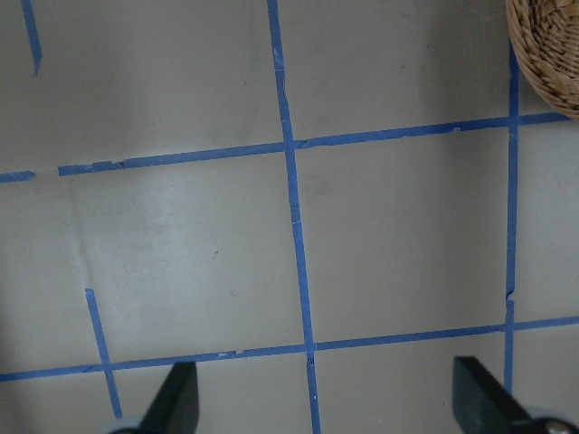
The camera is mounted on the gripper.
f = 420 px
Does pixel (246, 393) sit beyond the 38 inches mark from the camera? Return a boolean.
False
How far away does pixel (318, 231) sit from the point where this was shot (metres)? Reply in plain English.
Pixel (318, 231) has a depth from the camera of 0.466 metres.
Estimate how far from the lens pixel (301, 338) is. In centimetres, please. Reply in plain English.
Along the camera's viewing axis, pixel (301, 338) is 49.8 centimetres out.
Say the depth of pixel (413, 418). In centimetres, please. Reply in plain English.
Pixel (413, 418) lies at roughly 52.5 centimetres from the camera.
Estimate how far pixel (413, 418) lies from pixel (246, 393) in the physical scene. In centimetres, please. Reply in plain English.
Pixel (246, 393) and pixel (413, 418) are 21.1 centimetres apart.
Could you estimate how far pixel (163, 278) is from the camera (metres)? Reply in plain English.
Pixel (163, 278) has a depth from the camera of 0.480 metres.
